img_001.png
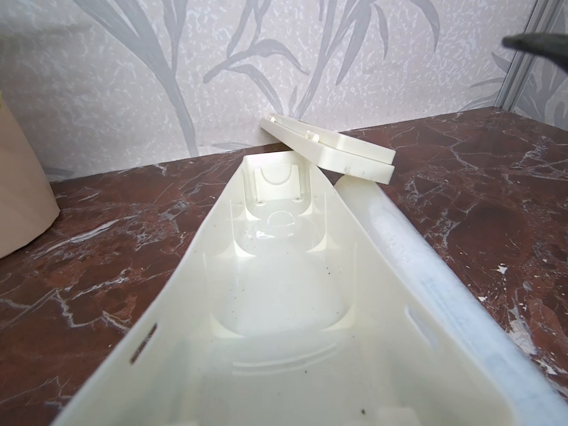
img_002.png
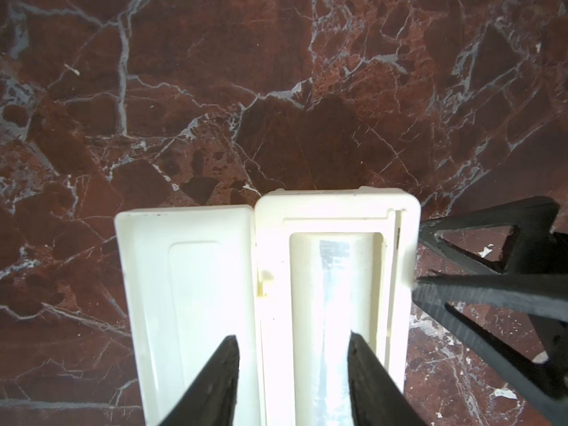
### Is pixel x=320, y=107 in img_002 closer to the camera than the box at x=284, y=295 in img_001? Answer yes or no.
yes

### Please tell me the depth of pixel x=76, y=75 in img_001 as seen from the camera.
approx. 16.9 inches

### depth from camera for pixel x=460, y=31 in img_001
approx. 20.6 inches

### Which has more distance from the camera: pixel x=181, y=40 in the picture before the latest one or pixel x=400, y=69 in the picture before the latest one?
pixel x=400, y=69 in the picture before the latest one

